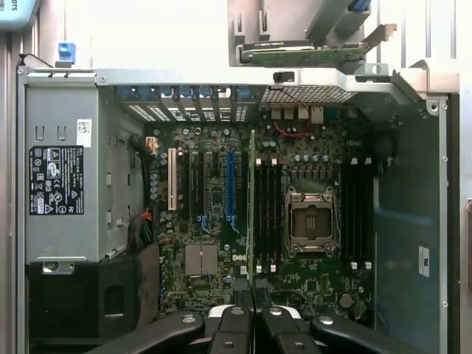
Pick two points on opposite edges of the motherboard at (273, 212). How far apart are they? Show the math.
Physical size ~ 30.9 cm
Edges: (154, 213), (370, 212)
Apparent size = sqrt((370 - 154)**2 + (213 - 212)**2) = 216 px
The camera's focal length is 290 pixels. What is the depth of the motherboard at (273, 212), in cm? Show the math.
Distance from the camera = focal length * physical size / apparent size = 290 * 30.9 / 216 = 41.5 cm
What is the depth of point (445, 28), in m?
0.45
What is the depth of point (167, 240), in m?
0.41
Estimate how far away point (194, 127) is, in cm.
41.7
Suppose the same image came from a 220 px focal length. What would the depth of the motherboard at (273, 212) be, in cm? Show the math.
Distance from the camera = focal length * physical size / apparent size = 220 * 30.9 / 216 = 31.5 cm
